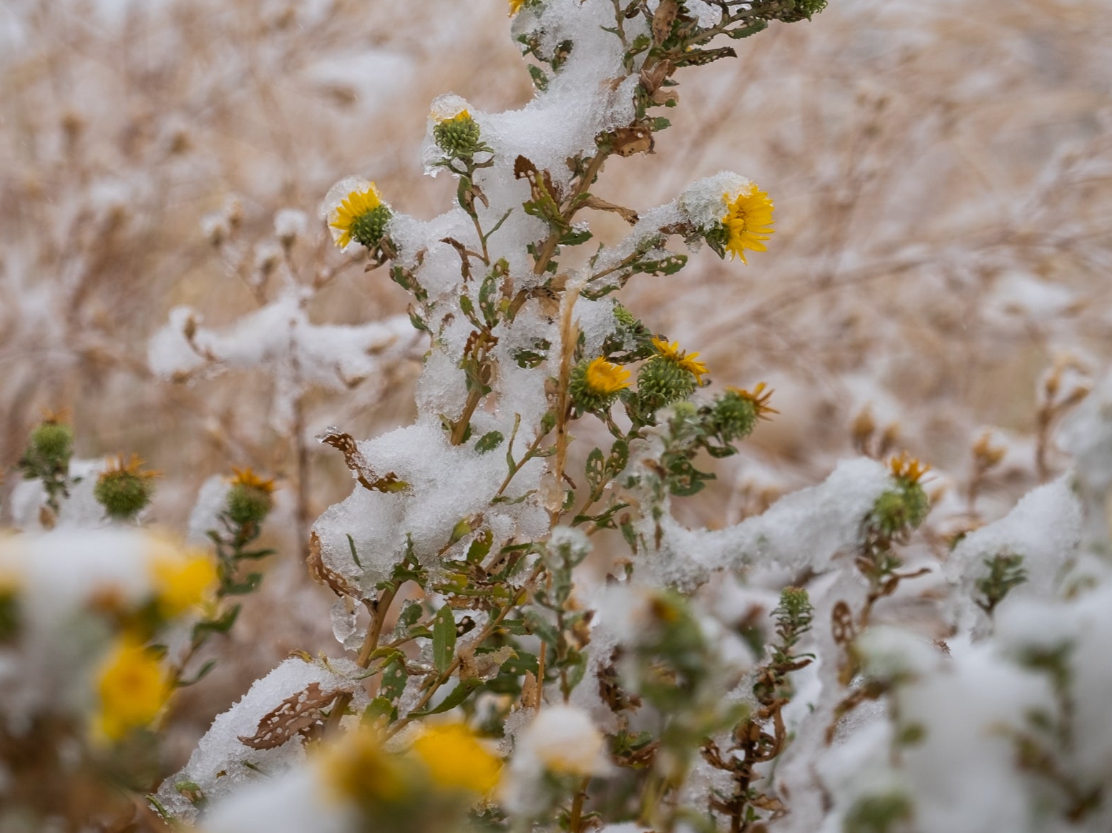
Question: I'd like to know the width of the clump of yellow blossoms at x=129, y=690. In millimeters, please.
Answer: ~22 millimetres

Question: Where along the depth axis is the clump of yellow blossoms at x=129, y=690, counting from the camera? In millimeters, please.
Answer: ~260 millimetres

